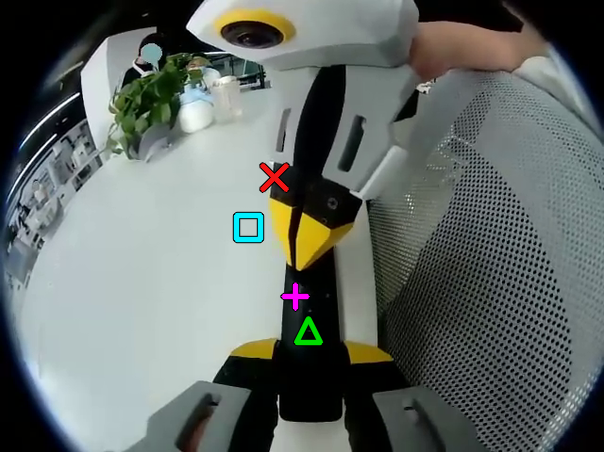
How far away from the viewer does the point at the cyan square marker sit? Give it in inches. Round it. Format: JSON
{"answer_in": 8}
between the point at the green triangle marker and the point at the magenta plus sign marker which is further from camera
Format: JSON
{"answer": "point at the magenta plus sign marker"}
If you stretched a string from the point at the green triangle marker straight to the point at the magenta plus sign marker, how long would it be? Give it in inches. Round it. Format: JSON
{"answer_in": 1}
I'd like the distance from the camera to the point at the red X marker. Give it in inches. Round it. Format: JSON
{"answer_in": 5}
